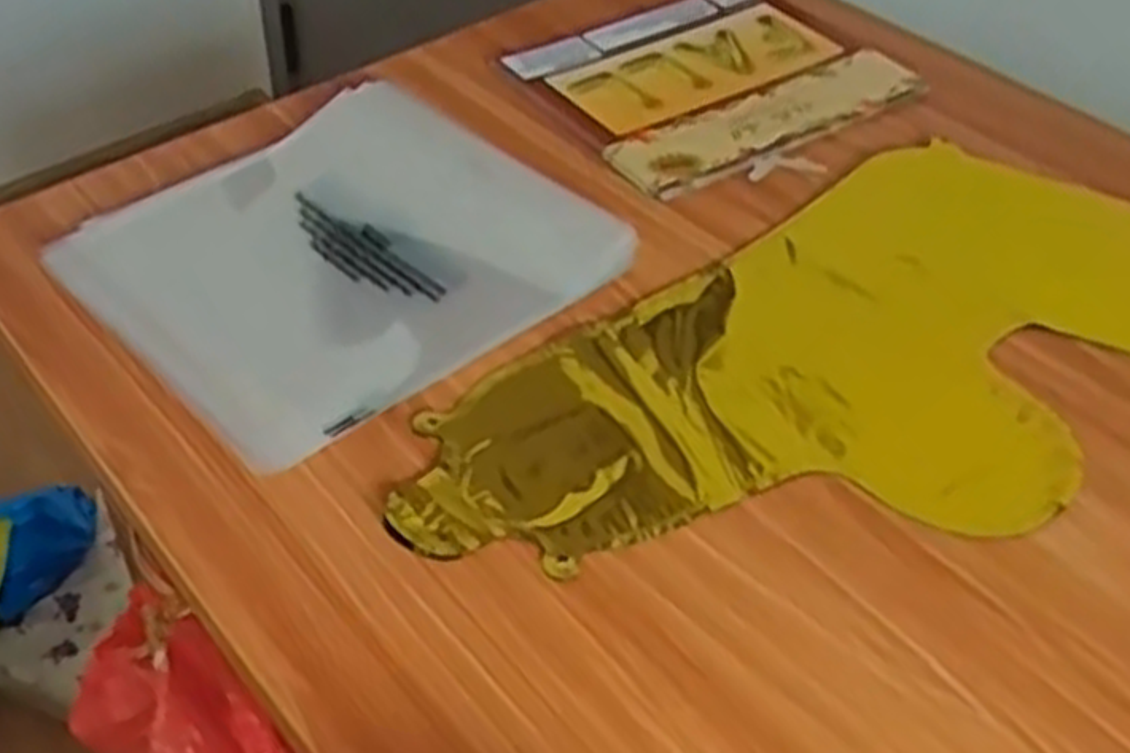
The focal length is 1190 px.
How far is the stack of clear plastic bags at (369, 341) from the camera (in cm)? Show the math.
Edge pixels: (42, 260), (633, 234)
Physical span ≈ 28.5 cm
Span in the image = √((633 − 42)² + (260 − 234)²) = 592 px
Distance = focal length × physical span / span in the image = 1190 × 28.5 / 592 = 57.3 cm
